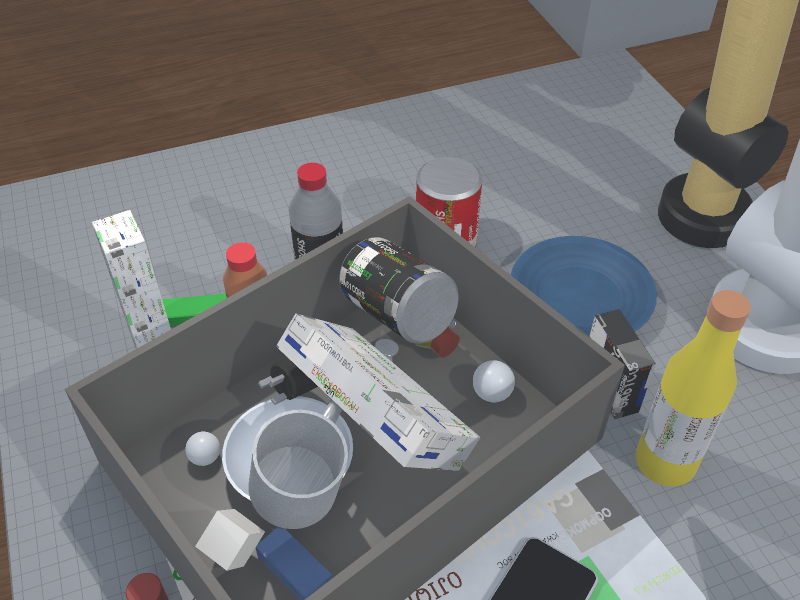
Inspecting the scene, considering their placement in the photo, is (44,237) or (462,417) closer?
(462,417)

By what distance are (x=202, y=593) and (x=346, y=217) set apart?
53.2cm

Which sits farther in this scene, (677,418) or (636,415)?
(636,415)

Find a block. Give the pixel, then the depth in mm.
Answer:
[230,539], 755 mm

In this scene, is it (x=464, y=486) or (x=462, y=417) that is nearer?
(x=464, y=486)

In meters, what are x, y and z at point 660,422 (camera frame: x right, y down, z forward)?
(0.236, 0.111, 0.805)

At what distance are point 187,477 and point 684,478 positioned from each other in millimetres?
477

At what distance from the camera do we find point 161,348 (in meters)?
0.824

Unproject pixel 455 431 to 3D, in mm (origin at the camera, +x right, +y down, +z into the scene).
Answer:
(48, 114, 772)

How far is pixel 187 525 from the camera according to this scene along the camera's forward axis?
0.823 m

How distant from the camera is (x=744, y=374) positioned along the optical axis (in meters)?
0.948

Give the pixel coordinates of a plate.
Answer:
(587,280)

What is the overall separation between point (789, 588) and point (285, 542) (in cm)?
44.9

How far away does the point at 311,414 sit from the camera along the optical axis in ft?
2.533

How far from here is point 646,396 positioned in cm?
92.9

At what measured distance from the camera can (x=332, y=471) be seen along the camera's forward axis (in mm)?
818

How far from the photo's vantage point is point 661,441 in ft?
2.681

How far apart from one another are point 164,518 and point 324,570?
6.02 inches

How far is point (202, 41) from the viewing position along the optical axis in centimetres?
303.8
